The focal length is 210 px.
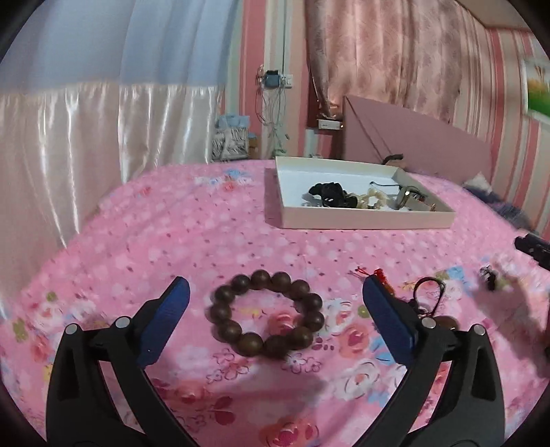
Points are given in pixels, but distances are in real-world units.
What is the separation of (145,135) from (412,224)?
610mm

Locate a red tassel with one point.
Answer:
[380, 275]

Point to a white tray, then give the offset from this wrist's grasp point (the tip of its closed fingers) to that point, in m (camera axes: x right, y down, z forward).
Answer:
(364, 220), offset (0.126, -0.033, 0.151)

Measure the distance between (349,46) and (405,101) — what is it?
604mm

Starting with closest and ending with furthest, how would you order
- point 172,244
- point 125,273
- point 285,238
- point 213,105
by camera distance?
1. point 125,273
2. point 172,244
3. point 285,238
4. point 213,105

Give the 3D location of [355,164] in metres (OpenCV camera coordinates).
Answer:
(0.197, -0.132, 0.481)

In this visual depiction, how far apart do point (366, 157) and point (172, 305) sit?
143.7cm

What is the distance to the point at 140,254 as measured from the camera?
0.678 ft

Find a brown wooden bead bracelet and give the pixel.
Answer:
[267,315]

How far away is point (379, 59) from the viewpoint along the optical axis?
101.2 centimetres

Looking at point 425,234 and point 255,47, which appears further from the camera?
point 255,47

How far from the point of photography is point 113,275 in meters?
0.17

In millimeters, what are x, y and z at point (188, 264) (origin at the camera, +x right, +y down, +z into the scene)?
(-94, 50, 215)

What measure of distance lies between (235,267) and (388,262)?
0.18m

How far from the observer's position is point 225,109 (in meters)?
1.22

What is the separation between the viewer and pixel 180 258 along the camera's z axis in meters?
0.22

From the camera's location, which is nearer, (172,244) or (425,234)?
(172,244)

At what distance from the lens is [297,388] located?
0.11m

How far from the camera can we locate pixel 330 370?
0.12 meters

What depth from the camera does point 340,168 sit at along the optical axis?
1.585ft
